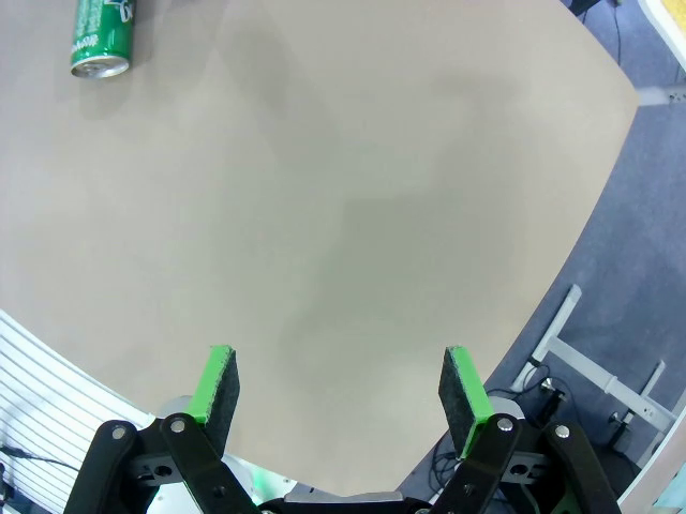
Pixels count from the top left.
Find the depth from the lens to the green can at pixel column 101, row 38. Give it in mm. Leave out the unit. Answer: 216
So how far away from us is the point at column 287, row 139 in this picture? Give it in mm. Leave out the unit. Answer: 299
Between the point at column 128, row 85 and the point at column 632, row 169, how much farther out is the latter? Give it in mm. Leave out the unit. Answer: 1051
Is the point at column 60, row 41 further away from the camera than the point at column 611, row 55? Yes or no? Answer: No
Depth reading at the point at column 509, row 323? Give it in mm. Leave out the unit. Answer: 367
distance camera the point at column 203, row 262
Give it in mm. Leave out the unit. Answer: 309
